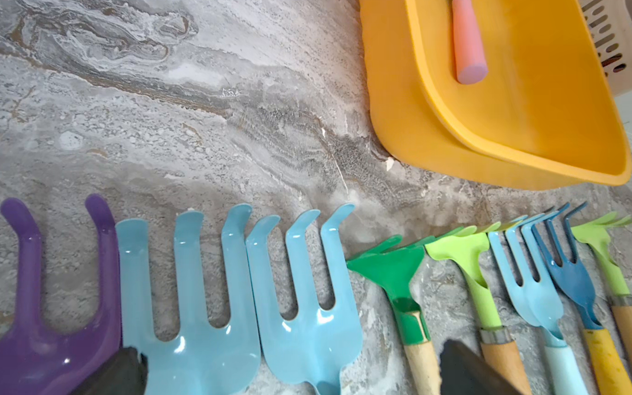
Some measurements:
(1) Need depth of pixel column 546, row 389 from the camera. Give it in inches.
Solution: Depth: 10.6 inches.
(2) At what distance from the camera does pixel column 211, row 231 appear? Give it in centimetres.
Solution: That's 17.4 centimetres.
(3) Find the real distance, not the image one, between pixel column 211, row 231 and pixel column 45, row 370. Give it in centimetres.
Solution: Roughly 8.8 centimetres.
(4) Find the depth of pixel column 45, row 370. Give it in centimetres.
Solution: Pixel column 45, row 370 sits about 12.2 centimetres away.
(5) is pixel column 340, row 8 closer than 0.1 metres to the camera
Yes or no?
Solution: no
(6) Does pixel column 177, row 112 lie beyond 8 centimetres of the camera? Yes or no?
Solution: yes
